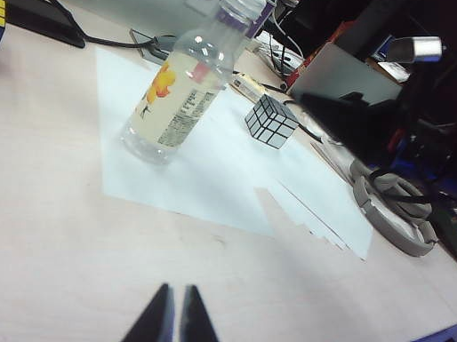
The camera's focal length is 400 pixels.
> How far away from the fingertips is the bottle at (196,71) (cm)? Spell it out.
Thirty centimetres
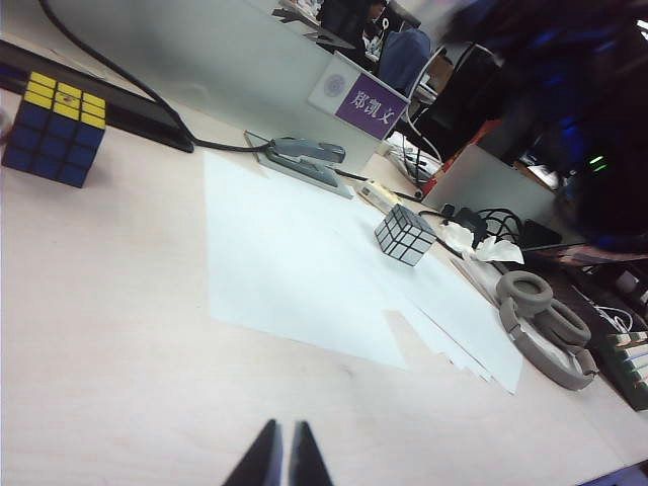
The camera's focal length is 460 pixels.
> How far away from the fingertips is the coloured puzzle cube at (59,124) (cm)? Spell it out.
Thirty-four centimetres
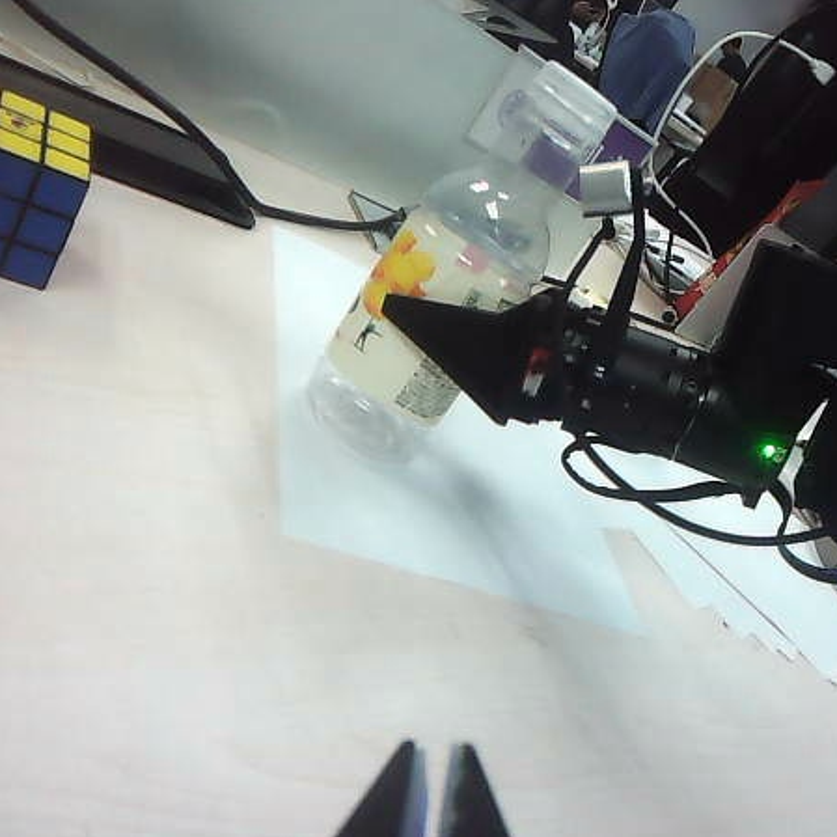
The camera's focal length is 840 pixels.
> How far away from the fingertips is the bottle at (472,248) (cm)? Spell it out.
Thirty centimetres
